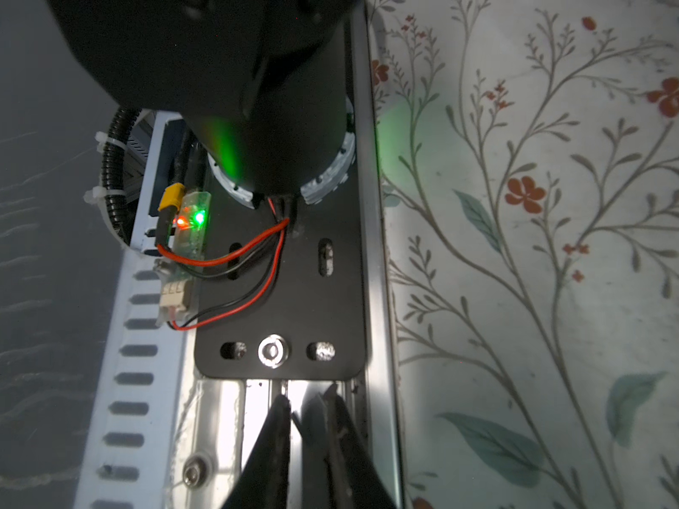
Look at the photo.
Input: The point at x=301, y=255: more than 20 cm from the lens or not? Return a boolean.
Output: false
Input: what depth is the point at x=561, y=197 at
In centimeters, please.
Output: The point at x=561, y=197 is at a depth of 13.1 cm.
Input: Let me know the depth of the point at x=161, y=433. In centimeters, please.
Output: The point at x=161, y=433 is at a depth of 11.0 cm.
Input: the point at x=431, y=149 or the point at x=147, y=407 nearer to camera
Output: Weighing the point at x=431, y=149 against the point at x=147, y=407 for camera distance, the nearer is the point at x=147, y=407.
Input: camera to the point at x=66, y=349 distance pls
In centimeters, please.
Output: By my estimate, the point at x=66, y=349 is 12.0 cm from the camera.
Input: Estimate how far from the lens the point at x=354, y=454 is. In centimeters, please.
Output: In this image, the depth of the point at x=354, y=454 is roughly 6.9 cm.
Input: Taking depth into account, what's the distance between the point at x=354, y=454 and the point at x=561, y=197? In centimeters, please.
Output: Taking depth into account, the point at x=354, y=454 and the point at x=561, y=197 are 12.7 cm apart.
